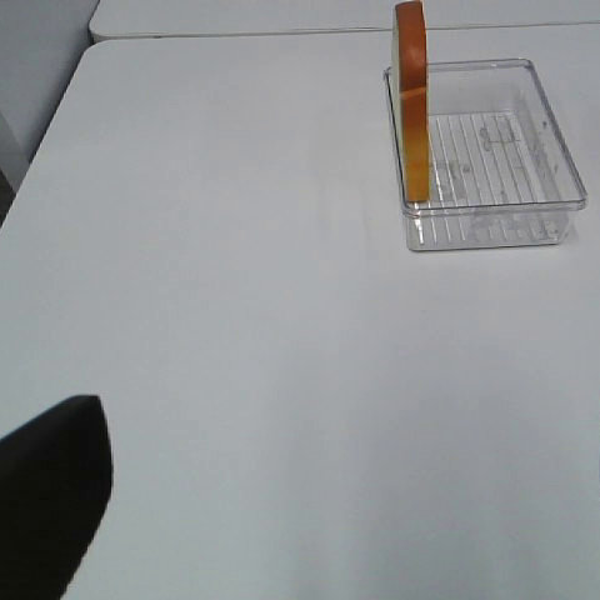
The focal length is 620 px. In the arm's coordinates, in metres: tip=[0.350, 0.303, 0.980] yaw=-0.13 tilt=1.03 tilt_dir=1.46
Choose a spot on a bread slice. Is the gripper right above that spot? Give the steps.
Bread slice: pixel (411, 100)
Going straight down, the gripper lands: below the picture
Offset right in the picture ≈ 0.041 m
Offset up in the picture ≈ 0.322 m
Picture right, in the arm's axes = (cos(yaw), sin(yaw)) = (cos(-0.13), sin(-0.13)) = (0.992, -0.130)
Picture up, in the arm's axes = (-sin(yaw), cos(yaw)) = (0.130, 0.992)
Move = offset right × picture right + offset up × picture up = 0.041 × (0.992, -0.130) + 0.322 × (0.130, 0.992) = (0.083, 0.314) m
New position = tip + move = (0.350, 0.303) + (0.083, 0.314) = (0.433, 0.617) m
Distance to move = √(0.083² + 0.314²) = 0.325 m
Lined up (within 0.02 m)? 0.325 ≥ 0.02, so no
